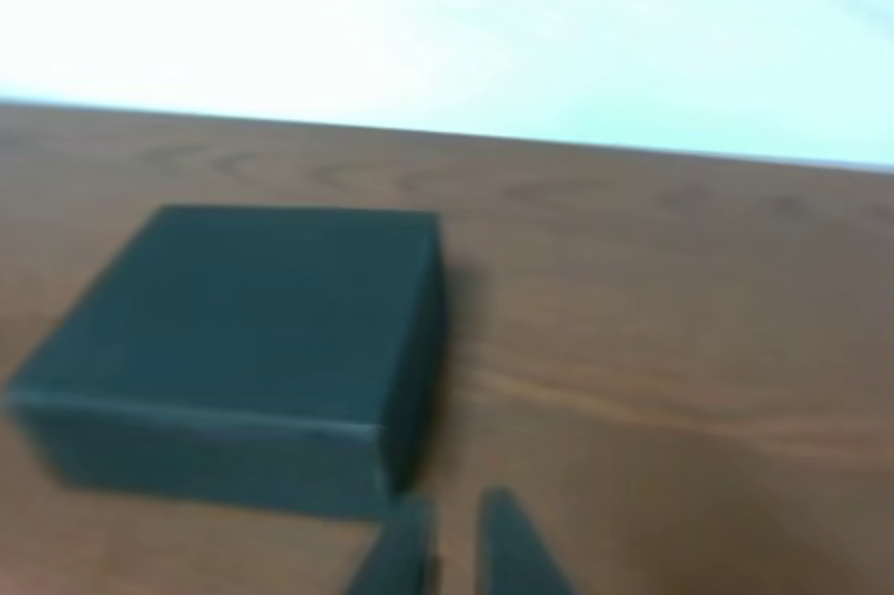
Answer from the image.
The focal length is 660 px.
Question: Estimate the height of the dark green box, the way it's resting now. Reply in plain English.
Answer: I'd say 83 millimetres.

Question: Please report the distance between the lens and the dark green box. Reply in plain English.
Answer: Looks like 340 millimetres.

